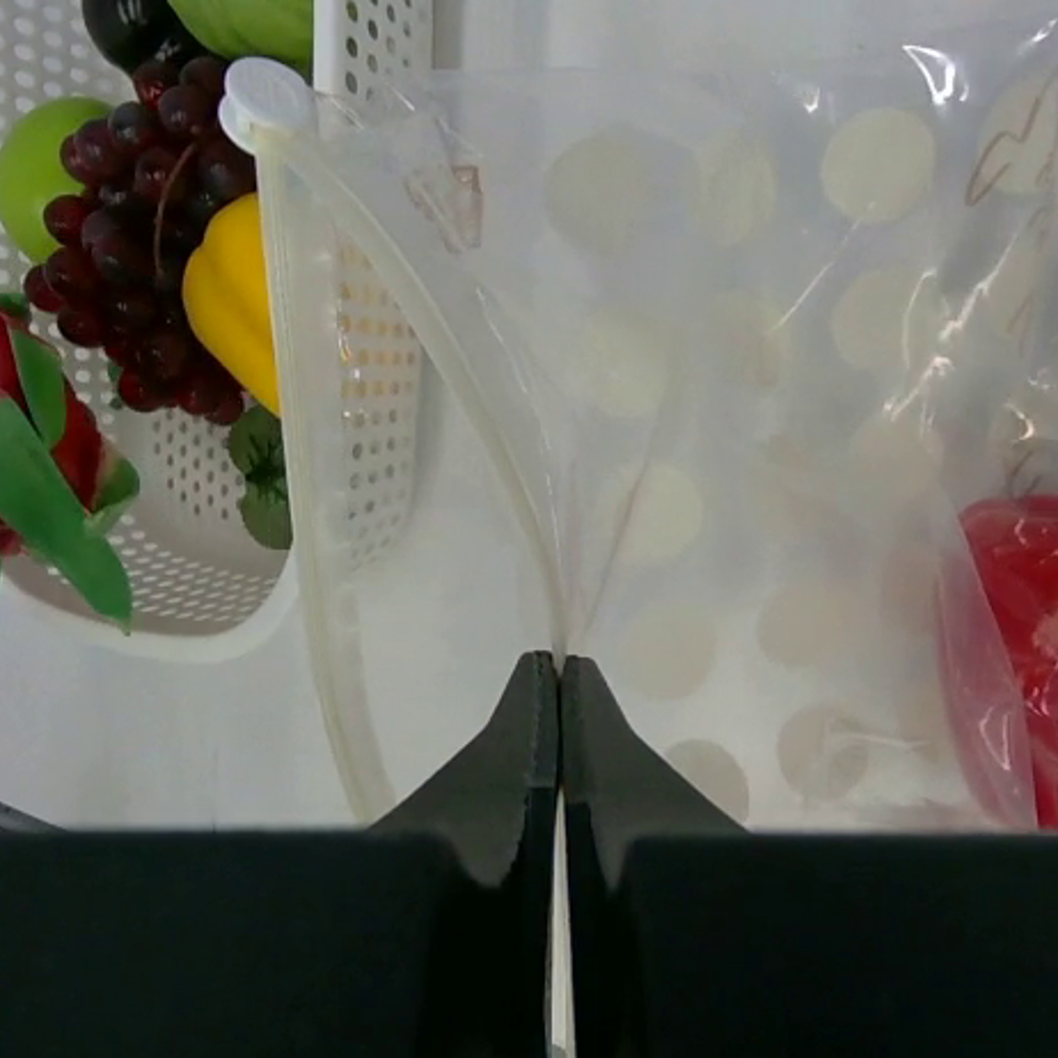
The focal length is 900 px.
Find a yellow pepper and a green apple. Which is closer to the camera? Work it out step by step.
Yellow pepper: at (227, 298), depth ≈ 33.6 cm
Green apple: at (28, 177), depth ≈ 37.1 cm
Comparison: 33.6 < 37.1
Closer to the camera: yellow pepper
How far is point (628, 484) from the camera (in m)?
0.340
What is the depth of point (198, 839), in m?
0.035
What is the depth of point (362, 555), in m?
0.372
